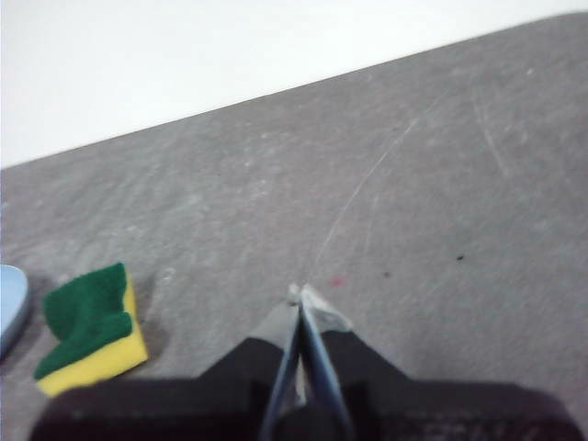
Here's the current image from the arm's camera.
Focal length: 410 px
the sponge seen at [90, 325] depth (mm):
289
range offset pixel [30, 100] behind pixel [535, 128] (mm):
342
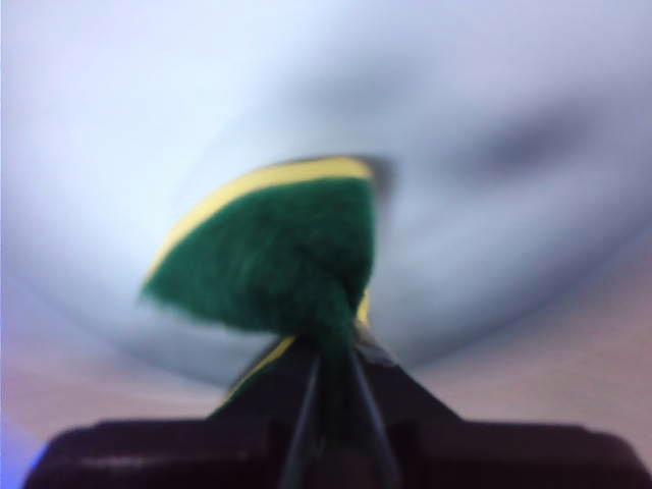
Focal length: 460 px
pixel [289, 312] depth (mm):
132
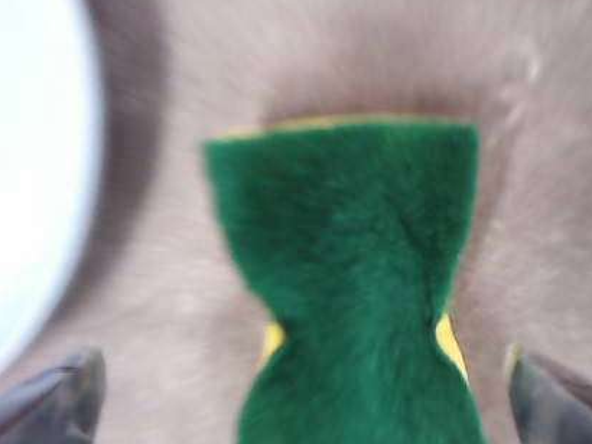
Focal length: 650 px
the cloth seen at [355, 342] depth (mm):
156
